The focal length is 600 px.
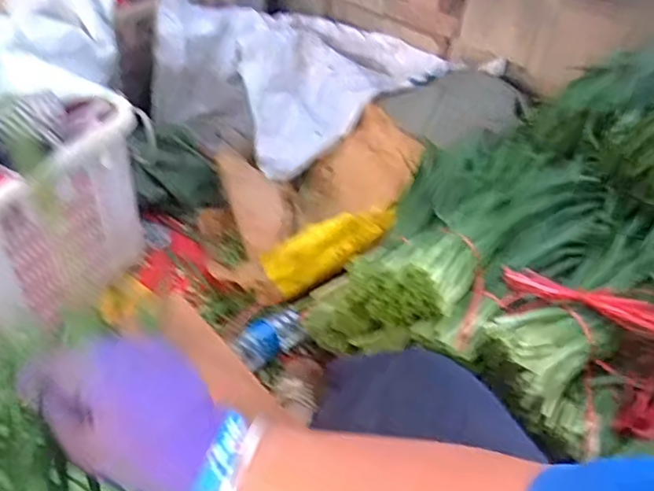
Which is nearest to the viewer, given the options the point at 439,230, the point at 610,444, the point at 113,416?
the point at 113,416

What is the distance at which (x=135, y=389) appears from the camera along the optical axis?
1.122 ft

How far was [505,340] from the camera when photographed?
68.3 centimetres

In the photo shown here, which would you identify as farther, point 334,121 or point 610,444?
point 334,121

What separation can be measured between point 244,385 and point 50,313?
0.51m

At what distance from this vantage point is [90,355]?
0.34 meters

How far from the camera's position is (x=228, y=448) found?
1.088ft

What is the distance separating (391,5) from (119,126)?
3.209 ft

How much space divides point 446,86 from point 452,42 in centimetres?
31.9

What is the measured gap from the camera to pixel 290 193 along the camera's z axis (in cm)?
142.0

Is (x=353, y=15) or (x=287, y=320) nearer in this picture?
(x=287, y=320)

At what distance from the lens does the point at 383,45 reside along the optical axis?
66.58 inches

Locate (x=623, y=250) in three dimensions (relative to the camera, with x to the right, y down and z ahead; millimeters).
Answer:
(405, 7, 826)

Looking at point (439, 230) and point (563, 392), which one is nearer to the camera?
point (563, 392)

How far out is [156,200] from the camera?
1.37 m

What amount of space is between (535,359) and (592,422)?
90 millimetres

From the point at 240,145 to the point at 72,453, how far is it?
1.31m

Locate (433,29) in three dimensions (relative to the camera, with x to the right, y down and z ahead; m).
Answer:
(0.291, -0.590, 1.654)

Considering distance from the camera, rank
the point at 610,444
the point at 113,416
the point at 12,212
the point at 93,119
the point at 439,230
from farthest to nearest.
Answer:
the point at 93,119
the point at 12,212
the point at 439,230
the point at 610,444
the point at 113,416

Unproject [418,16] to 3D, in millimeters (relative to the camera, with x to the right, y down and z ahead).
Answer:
(251, -629, 1660)

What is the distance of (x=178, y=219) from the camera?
1.38 m

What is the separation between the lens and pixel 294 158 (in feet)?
4.93

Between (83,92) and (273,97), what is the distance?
0.48 m
